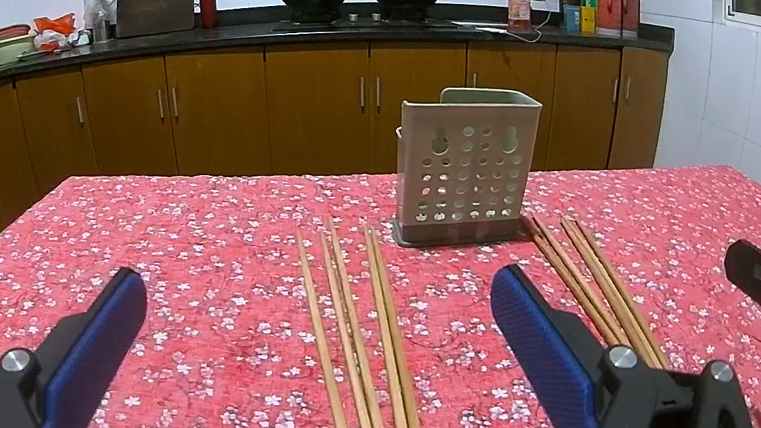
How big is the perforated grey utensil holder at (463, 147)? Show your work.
Physical span ≈ 15.9 cm
Edges: (466, 243), (469, 88)
Span in pixels = √((469 - 466)² + (243 - 88)²) = 155 px
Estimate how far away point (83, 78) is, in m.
1.48
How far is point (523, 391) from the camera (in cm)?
22.1
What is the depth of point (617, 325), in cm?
25.7
